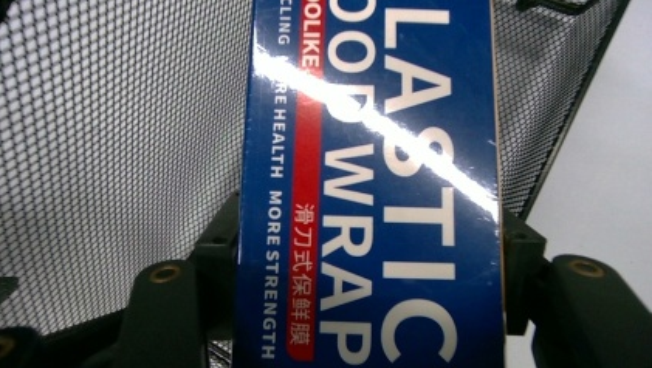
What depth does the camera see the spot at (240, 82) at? 24.7 cm
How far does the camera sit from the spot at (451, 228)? 7.0 cm
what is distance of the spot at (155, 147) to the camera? 25.0 cm
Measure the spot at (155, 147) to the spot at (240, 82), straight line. 8.0 cm
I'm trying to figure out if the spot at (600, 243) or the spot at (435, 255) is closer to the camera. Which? the spot at (435, 255)
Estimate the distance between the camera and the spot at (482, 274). 6.8 cm
